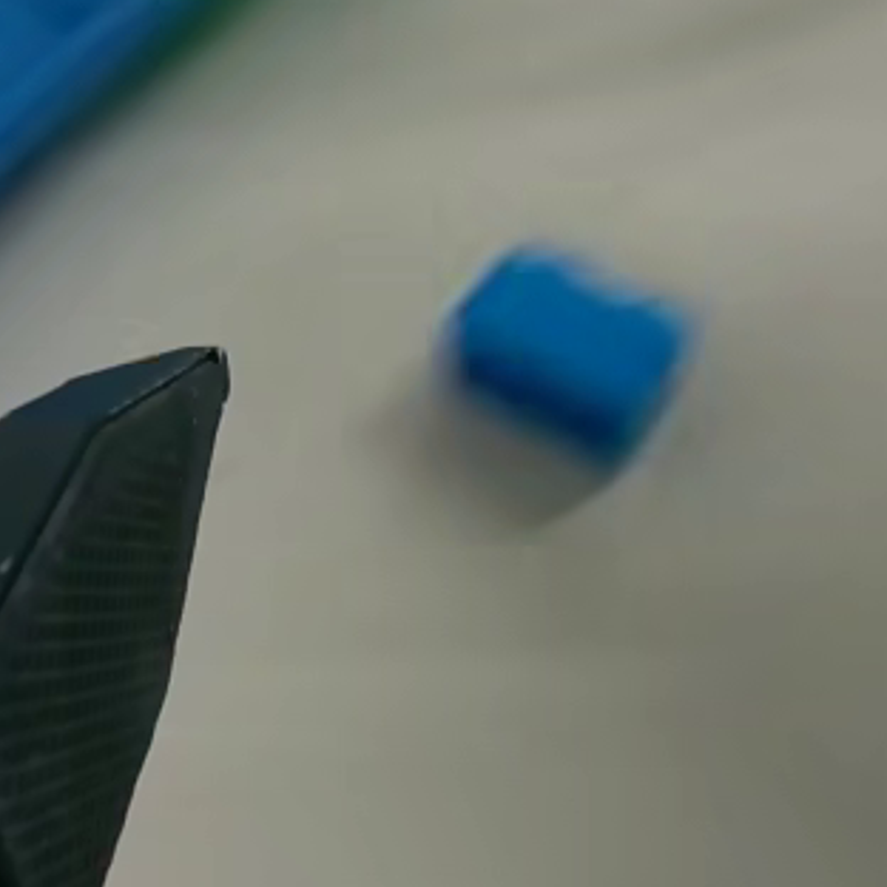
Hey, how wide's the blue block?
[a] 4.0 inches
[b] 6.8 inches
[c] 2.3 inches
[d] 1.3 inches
d
